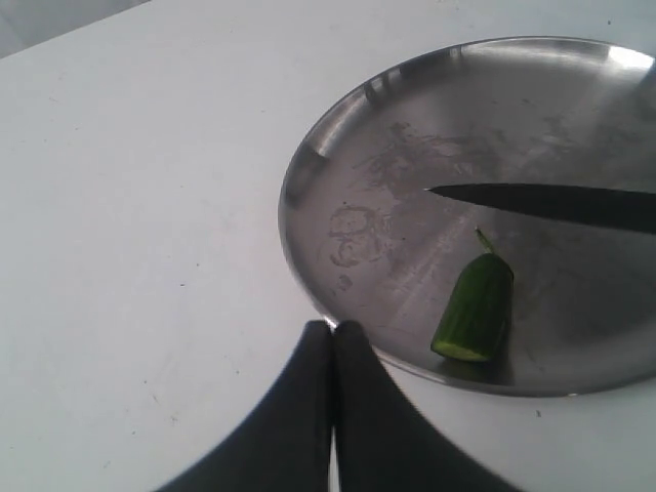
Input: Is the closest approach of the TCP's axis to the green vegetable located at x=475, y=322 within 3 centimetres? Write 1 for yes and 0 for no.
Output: 0
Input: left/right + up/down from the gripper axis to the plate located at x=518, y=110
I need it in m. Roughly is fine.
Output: Right by 0.12 metres, up by 0.03 metres
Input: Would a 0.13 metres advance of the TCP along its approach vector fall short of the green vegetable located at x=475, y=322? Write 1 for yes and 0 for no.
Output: 0
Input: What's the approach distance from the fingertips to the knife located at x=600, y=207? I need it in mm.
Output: 141 millimetres
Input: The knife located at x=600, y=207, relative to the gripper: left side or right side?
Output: Right
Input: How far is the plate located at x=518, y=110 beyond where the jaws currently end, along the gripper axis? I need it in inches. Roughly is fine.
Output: 9 inches
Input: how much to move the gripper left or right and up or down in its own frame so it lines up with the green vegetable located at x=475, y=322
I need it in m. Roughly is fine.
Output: Right by 0.06 metres, down by 0.04 metres
